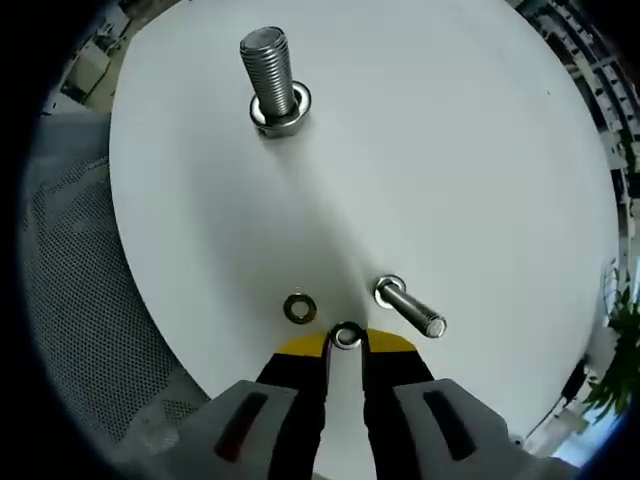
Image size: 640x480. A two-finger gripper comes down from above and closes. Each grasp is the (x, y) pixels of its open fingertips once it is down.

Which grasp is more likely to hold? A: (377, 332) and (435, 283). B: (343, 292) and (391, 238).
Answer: A

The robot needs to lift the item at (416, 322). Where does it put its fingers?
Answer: [[404, 249], [405, 348]]

